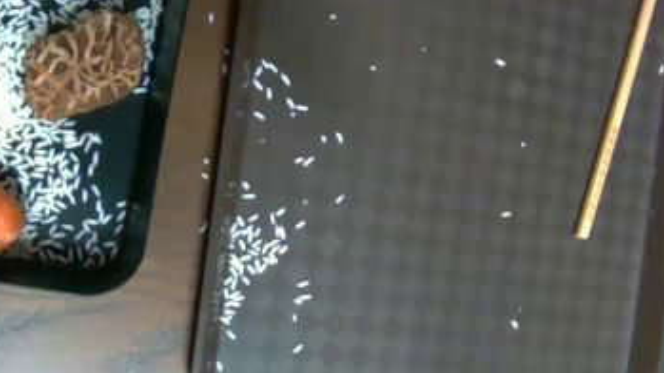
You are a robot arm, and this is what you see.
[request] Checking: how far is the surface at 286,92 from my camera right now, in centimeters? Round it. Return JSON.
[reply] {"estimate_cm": 34}
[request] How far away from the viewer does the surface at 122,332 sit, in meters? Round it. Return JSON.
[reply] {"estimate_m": 0.31}
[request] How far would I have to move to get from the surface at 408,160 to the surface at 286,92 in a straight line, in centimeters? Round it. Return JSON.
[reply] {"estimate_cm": 8}
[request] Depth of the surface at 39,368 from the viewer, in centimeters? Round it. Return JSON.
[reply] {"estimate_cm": 29}
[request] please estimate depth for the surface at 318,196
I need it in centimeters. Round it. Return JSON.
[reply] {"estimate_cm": 35}
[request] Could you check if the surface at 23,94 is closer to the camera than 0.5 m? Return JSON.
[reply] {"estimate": true}
